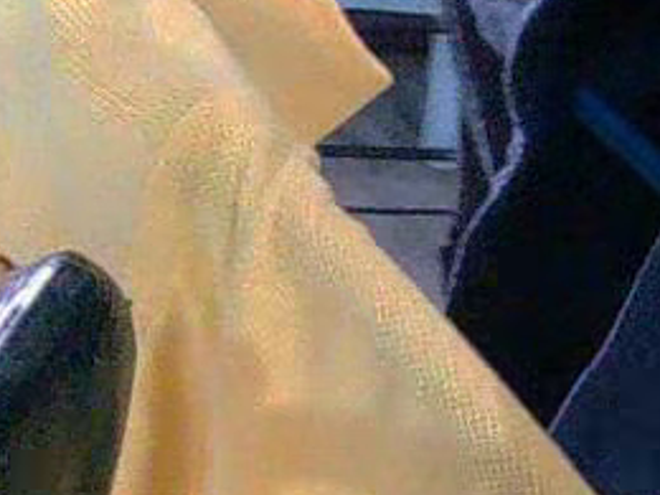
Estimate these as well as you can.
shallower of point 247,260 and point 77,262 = point 77,262
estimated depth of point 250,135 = 5.5 inches
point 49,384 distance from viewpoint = 3.0 inches
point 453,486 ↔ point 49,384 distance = 2.5 inches
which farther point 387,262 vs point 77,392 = point 387,262
